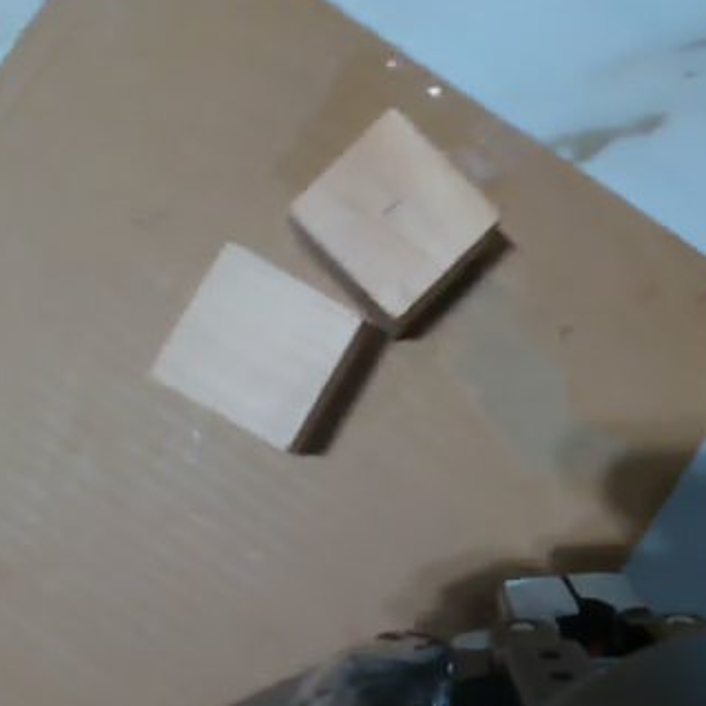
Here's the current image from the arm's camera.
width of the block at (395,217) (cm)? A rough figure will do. 5 cm.
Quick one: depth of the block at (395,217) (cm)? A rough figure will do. 31 cm.
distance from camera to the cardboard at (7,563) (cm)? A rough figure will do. 35 cm.
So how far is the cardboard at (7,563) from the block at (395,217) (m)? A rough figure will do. 0.18 m.
